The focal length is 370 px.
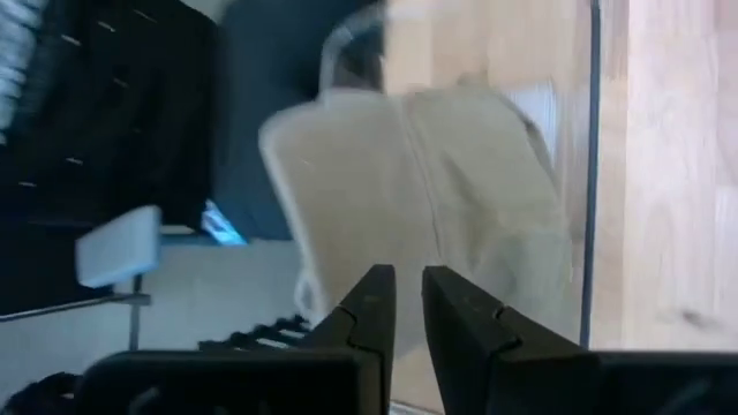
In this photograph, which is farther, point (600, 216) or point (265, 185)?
point (265, 185)

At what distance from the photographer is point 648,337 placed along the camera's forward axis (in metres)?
0.244

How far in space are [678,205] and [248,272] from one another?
1.487m

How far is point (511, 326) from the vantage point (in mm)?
67

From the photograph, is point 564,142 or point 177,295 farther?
point 177,295

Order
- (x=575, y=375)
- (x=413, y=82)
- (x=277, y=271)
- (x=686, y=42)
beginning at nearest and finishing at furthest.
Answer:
(x=575, y=375) → (x=686, y=42) → (x=413, y=82) → (x=277, y=271)

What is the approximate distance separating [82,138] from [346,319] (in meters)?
0.717

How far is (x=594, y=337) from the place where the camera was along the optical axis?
259 mm

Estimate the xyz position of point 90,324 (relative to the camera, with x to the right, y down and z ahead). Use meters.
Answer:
(-1.661, 0.672, 2.185)

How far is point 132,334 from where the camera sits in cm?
198.5

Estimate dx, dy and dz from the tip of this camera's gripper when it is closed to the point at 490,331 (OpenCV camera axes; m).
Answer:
(0.010, 0.003, -0.044)

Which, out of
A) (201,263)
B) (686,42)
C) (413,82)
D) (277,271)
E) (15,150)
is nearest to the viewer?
(686,42)

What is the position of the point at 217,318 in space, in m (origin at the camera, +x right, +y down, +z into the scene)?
(-0.673, 0.471, 1.622)

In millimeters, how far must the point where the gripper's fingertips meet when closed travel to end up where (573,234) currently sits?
207

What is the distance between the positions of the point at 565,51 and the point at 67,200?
29.12 inches

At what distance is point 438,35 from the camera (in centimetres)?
32.0

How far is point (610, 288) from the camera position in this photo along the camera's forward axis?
25.5 centimetres

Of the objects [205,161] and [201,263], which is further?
[201,263]

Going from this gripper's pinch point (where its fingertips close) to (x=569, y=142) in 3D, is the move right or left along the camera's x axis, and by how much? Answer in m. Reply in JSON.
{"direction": "right", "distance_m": 0.133}

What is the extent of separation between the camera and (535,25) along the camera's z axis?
0.927ft

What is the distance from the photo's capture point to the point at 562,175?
10.68 inches

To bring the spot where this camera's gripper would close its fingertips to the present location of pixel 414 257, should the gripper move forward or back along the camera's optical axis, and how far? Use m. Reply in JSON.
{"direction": "forward", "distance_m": 0.084}

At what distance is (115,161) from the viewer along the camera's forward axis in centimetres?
62.2

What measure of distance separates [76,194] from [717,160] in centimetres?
80.5

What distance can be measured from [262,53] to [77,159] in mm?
346

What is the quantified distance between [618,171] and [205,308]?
1743mm

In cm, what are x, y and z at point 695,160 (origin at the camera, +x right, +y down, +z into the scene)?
(20.6, -3.2, 23.5)
